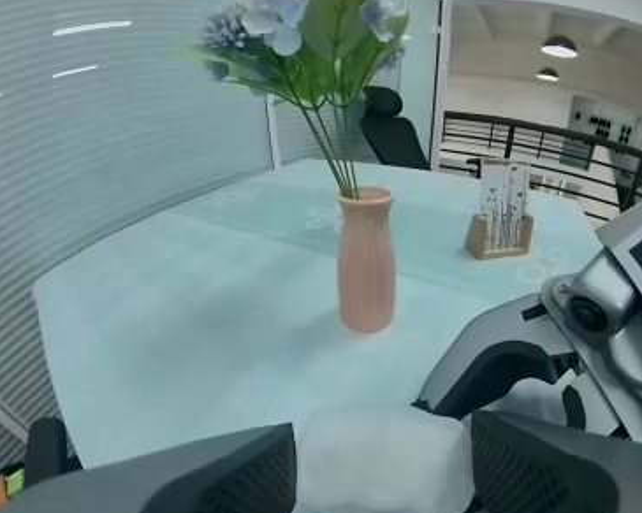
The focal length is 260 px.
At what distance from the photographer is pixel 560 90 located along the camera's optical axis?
275.6 cm

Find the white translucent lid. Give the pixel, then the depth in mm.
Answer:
(375, 466), 96 mm

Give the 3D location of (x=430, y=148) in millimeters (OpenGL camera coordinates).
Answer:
(1052, 1129, -2462)

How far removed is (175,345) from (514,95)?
5033 mm

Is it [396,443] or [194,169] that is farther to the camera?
[194,169]

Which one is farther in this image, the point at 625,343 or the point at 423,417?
the point at 423,417

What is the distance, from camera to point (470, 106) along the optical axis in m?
3.608

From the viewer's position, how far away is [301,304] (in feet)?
0.992

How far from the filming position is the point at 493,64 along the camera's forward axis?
315.0 cm

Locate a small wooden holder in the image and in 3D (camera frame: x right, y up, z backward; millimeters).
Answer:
[498,227], at (255, 49, -331)

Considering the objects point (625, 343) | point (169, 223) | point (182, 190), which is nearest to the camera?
point (625, 343)

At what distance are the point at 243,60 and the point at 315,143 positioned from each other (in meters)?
1.030

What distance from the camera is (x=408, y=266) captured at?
348mm

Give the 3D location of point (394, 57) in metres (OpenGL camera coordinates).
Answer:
(0.049, 0.159, -0.180)

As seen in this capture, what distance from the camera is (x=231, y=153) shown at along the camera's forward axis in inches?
33.42

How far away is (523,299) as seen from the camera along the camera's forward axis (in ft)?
0.373

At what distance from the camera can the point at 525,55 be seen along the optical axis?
281.2 cm

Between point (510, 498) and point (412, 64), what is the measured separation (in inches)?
92.29

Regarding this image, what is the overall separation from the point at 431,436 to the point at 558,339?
0.254ft
